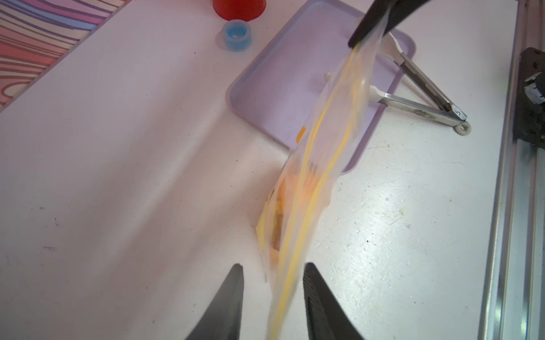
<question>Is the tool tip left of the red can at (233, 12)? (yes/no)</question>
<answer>no</answer>
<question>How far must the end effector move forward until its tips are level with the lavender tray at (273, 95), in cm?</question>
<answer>27cm</answer>
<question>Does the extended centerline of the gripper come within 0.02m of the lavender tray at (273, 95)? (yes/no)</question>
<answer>no</answer>
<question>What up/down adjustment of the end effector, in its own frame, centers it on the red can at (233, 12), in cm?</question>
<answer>17cm up</answer>
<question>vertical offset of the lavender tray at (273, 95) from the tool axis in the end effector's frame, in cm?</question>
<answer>5cm up</answer>
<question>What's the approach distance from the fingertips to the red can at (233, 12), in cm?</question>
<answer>38cm</answer>
